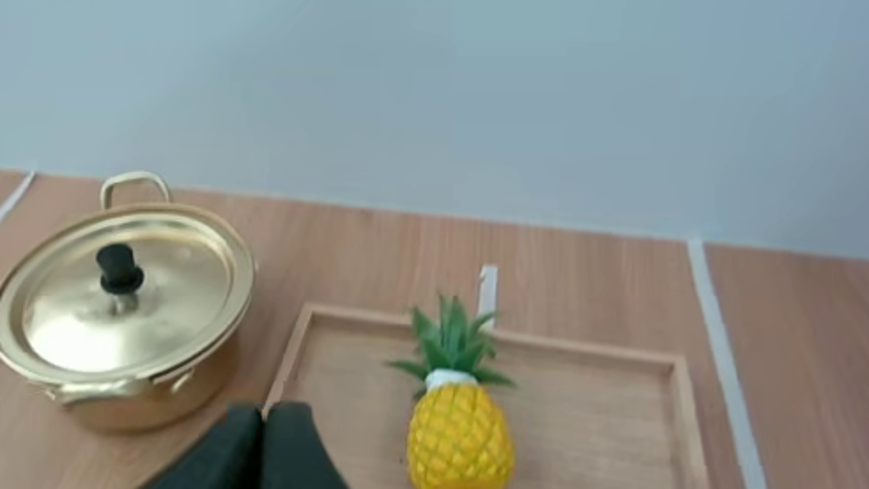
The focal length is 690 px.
Question: Let's figure out how wide the gold lid at [124, 296] is.
Answer: 14.1 cm

Question: Guess how far the gold lid at [124, 296] is from the lens.
Answer: 39.8 cm

Question: Guess how far the toy pineapple at [459, 447] is from the lens.
Answer: 34.1 cm

